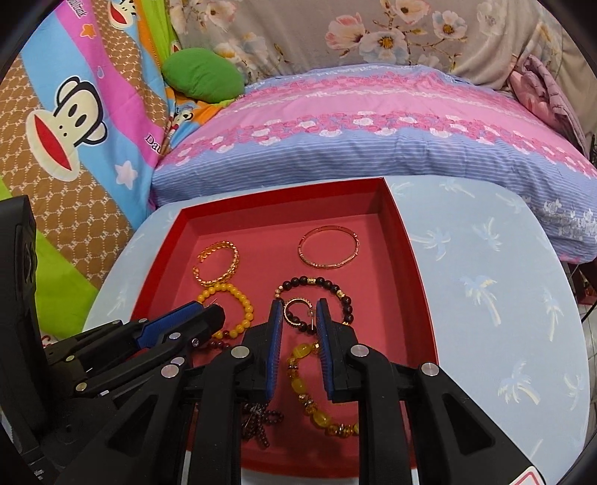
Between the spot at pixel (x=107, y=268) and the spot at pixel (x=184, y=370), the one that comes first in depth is the spot at pixel (x=184, y=370).
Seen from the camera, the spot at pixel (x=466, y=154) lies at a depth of 10.6 inches.
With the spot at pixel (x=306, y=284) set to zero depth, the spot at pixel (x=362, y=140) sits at 4.0 inches.
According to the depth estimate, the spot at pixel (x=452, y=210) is 9.0 inches from the camera.
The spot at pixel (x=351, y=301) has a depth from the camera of 7.5 inches.
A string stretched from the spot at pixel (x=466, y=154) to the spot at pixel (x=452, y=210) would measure 5.3 inches.
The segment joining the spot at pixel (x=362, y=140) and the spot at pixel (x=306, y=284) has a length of 9.4 inches.
